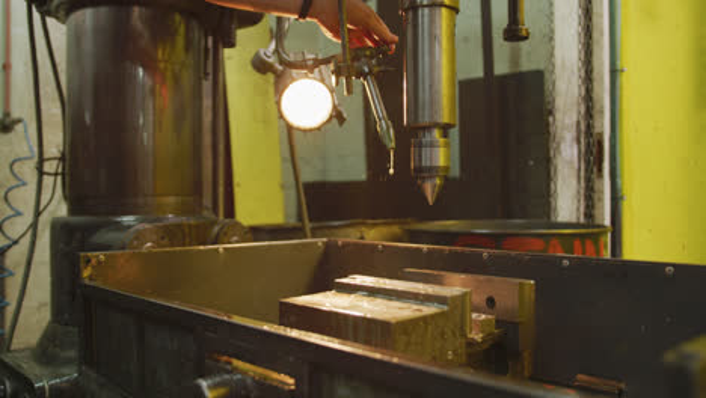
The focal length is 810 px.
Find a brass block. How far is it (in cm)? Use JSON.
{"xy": [386, 317], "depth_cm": 113.5}
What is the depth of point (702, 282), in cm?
131.8
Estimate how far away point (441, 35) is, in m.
1.297
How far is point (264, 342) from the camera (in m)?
1.068
